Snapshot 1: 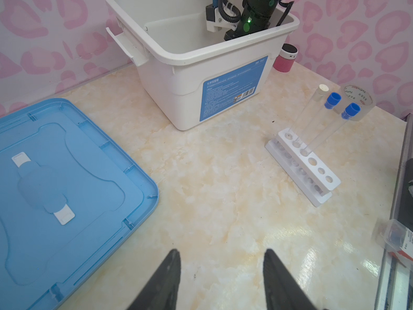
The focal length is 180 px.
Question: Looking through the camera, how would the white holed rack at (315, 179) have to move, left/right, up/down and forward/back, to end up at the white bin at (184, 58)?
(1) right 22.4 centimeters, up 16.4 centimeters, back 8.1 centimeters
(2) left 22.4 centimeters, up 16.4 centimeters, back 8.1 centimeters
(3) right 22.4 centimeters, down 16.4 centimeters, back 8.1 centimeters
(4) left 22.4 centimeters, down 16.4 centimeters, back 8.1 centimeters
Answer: (2) left 22.4 centimeters, up 16.4 centimeters, back 8.1 centimeters

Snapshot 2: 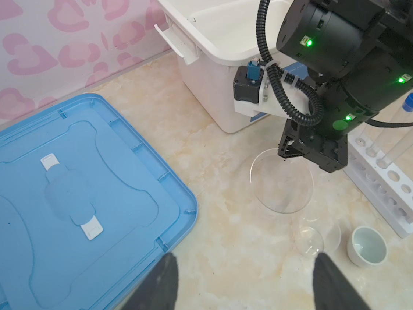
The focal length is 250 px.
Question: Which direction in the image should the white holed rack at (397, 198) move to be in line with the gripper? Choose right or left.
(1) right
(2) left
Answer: (2) left

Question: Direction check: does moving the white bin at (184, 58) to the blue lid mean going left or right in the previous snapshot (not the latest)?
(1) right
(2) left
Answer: (2) left

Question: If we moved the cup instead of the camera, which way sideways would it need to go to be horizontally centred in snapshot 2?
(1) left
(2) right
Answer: (1) left

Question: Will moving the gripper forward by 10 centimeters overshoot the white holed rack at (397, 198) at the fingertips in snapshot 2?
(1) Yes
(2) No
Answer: (2) No

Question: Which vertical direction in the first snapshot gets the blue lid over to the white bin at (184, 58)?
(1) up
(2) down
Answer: (1) up

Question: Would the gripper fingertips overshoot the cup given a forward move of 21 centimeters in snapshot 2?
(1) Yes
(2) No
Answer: (1) Yes

